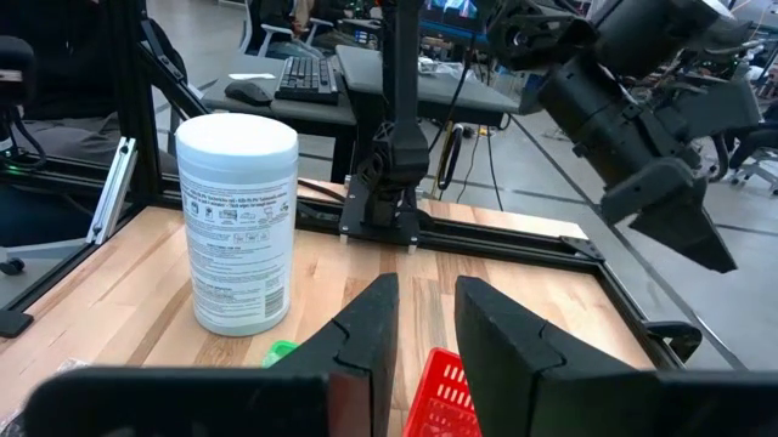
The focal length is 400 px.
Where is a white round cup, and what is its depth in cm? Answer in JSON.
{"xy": [237, 223], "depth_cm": 35.5}
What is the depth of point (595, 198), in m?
3.366
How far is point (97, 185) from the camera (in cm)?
60.0
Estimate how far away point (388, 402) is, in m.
0.085
